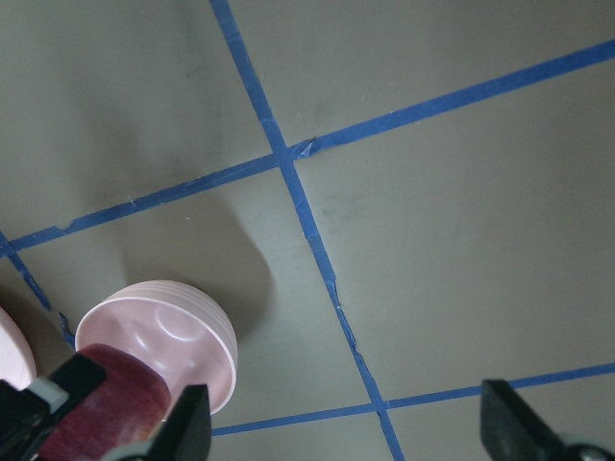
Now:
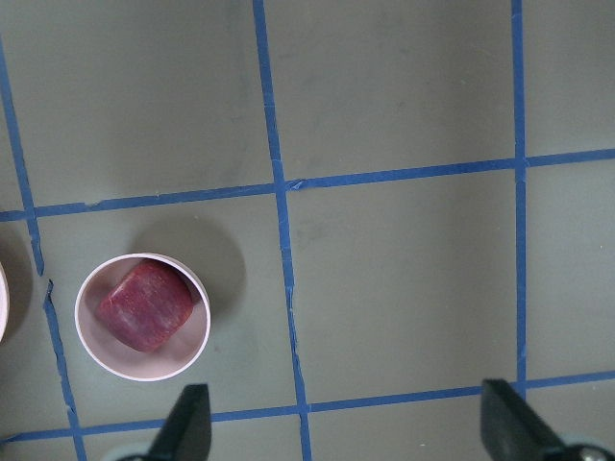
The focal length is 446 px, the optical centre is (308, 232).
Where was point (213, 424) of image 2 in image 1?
[277, 428]
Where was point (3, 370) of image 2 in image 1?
hidden
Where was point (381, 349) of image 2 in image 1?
[468, 335]
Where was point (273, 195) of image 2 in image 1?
[277, 170]
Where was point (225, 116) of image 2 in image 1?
[179, 75]
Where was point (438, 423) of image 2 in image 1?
[559, 407]
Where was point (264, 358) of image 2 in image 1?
[320, 361]
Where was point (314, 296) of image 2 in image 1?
[365, 286]
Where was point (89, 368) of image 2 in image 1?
hidden
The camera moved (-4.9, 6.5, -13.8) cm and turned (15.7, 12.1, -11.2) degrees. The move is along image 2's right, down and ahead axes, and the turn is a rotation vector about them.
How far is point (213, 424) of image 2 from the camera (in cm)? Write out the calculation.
In image 1: (277, 428)
Lens distortion: small
Corrected for the turn = (277, 428) rotated by (-15.7, -12.1, 11.2) degrees = (102, 591)
Parallax in y = 591 − 424 = 167 px
Pixels from centre = 591 − 232 = 359 px
Depth = (focal length × move down − pixels from centre × move ahead) / parallax = (446 × 6.5 − 359 × (-13.8)) / 167 = (2899 − (-4954.2)) / 167 = 7853.2 / 167 = 47.0 cm
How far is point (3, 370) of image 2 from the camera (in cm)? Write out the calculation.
In image 1: hidden, so can't triangulate
Depth ≈ 45.2 cm
